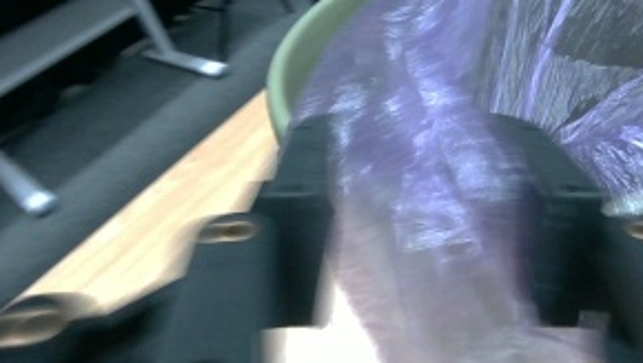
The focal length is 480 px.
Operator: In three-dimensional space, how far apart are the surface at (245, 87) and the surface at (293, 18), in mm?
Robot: 510
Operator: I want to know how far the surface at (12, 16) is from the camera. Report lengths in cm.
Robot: 182.3
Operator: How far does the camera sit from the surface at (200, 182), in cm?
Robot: 49.8
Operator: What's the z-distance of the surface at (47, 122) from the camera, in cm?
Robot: 202.1
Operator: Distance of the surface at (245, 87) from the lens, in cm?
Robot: 185.3
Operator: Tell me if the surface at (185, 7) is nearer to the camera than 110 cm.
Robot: no
